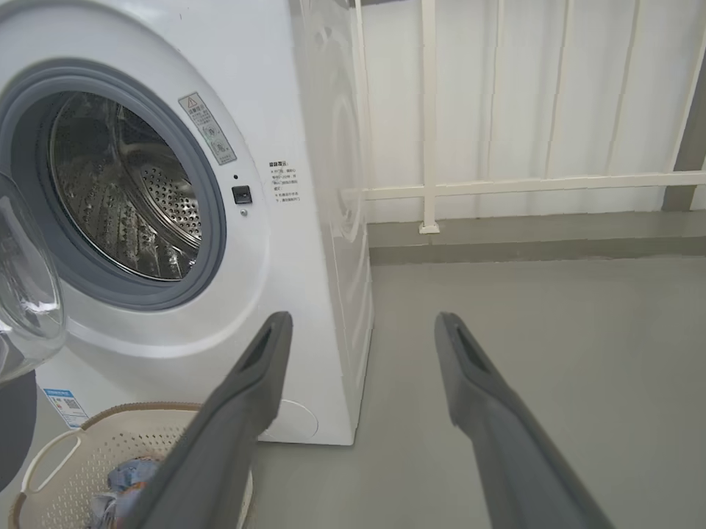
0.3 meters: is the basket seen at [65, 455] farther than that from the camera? yes
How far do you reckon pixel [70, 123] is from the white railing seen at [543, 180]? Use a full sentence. Pixel [70, 123] and the white railing seen at [543, 180] are 1.168 meters apart.
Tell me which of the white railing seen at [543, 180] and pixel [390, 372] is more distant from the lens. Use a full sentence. For the white railing seen at [543, 180] versus pixel [390, 372], the deeper object is the white railing seen at [543, 180].
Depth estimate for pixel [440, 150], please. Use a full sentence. The image puts pixel [440, 150] at a depth of 1.180 meters.
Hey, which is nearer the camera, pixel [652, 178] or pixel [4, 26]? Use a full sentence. In the comparison between pixel [652, 178] and pixel [4, 26], the closer to the camera is pixel [4, 26].
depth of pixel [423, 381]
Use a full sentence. The estimated depth of pixel [423, 381] from the camera is 0.738 meters.
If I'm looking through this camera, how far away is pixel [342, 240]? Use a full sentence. The range from the camera to pixel [342, 240] is 0.530 meters.
